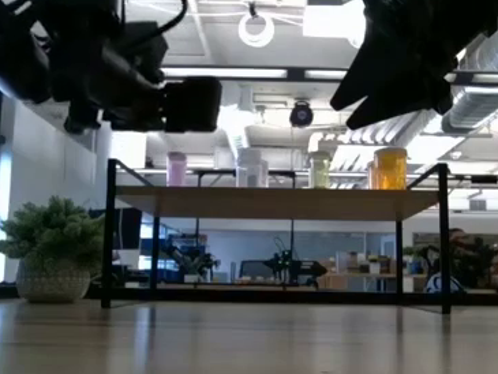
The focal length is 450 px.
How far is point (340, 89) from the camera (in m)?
0.387
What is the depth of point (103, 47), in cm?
40.7
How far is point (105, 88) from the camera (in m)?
0.430
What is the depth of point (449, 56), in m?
0.377
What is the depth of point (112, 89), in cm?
43.7
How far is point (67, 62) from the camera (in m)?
0.395
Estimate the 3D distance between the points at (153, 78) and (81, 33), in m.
0.101
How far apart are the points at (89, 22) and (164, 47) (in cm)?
11.7
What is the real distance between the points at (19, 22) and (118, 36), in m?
0.130
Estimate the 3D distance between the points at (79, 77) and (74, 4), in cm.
7.3
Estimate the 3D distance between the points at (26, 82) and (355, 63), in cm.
30.1
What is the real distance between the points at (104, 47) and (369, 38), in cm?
23.9
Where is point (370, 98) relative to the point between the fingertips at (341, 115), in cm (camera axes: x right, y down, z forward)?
3.0, -2.0, 1.4
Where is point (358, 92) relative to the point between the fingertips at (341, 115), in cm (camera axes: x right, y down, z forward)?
0.8, -1.0, -3.6
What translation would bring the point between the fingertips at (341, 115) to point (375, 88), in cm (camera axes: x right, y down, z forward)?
2.3, -1.2, -4.0
